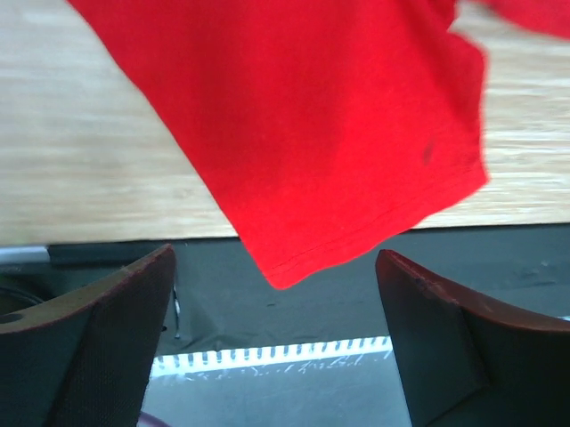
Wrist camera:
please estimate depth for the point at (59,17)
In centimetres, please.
15.1 cm.
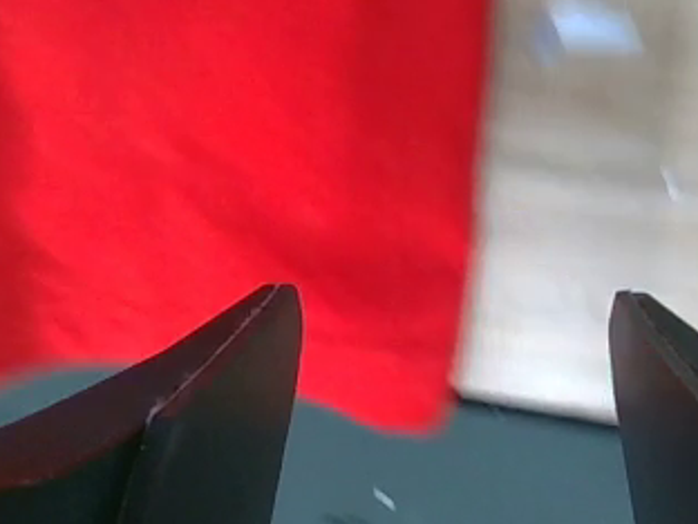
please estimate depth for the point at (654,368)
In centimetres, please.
11.4 cm.
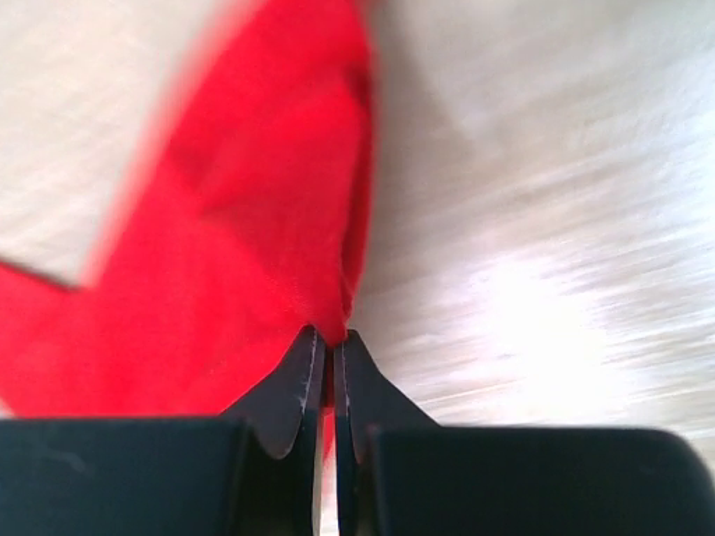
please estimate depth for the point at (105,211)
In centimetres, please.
31.5 cm.
